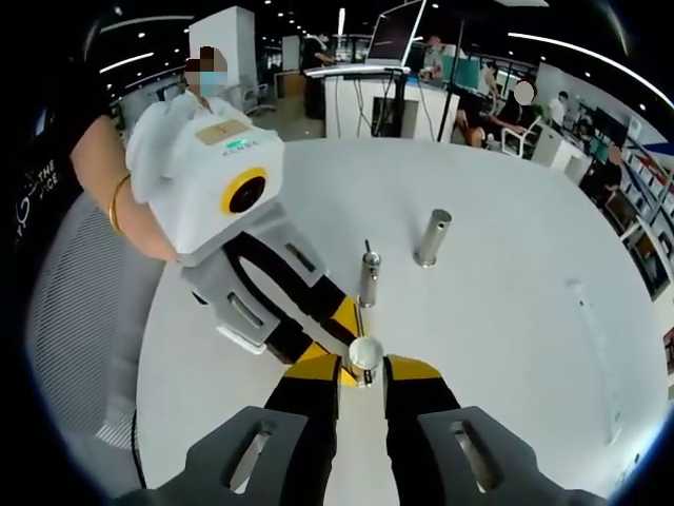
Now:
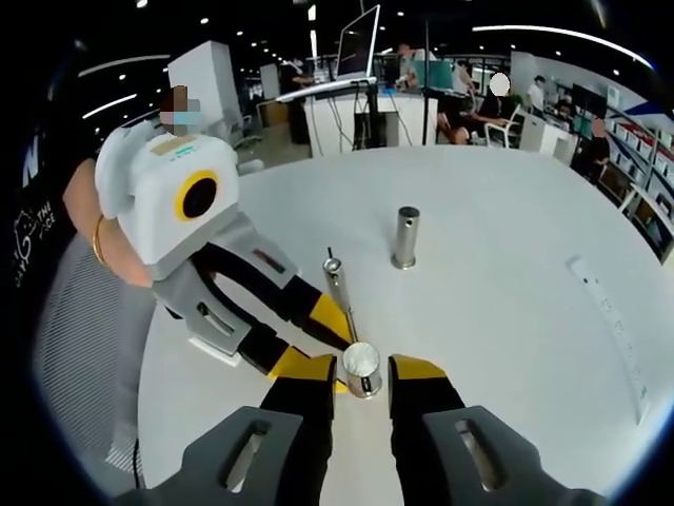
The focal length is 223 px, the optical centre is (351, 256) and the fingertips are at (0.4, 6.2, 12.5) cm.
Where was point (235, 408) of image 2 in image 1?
[240, 407]
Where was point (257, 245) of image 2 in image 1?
[290, 239]
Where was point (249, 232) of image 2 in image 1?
[283, 224]
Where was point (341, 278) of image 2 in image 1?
[378, 273]
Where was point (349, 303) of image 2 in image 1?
[374, 295]
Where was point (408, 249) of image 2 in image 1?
[432, 249]
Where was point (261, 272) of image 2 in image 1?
[292, 268]
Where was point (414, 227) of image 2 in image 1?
[444, 230]
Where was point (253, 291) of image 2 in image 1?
[282, 286]
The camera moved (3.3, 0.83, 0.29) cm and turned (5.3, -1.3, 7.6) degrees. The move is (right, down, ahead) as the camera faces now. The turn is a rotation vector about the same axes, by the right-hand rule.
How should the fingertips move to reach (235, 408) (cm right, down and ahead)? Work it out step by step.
Same point in image 1: (240, 407)
Lens distortion: too large to triangulate
Depth ≈ 13.6 cm
Right of the camera ≈ -9.7 cm
Down from the camera ≈ 12.7 cm
From the fingertips = (right, down, depth) - fingertips = (-9.7, 12.7, 13.6) - (0.4, 6.2, 12.5) = (-10.1, 6.5, 1.1) cm
Between the fingers? no
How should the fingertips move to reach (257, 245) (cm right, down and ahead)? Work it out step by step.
Same point in image 1: (290, 239)
Lens distortion: too large to triangulate
Depth ≈ 14.1 cm
Right of the camera ≈ -6.3 cm
Down from the camera ≈ -0.8 cm
From the fingertips = (right, down, depth) - fingertips = (-6.3, -0.8, 14.1) - (0.4, 6.2, 12.5) = (-6.7, -7.0, 1.6) cm
Between the fingers? no
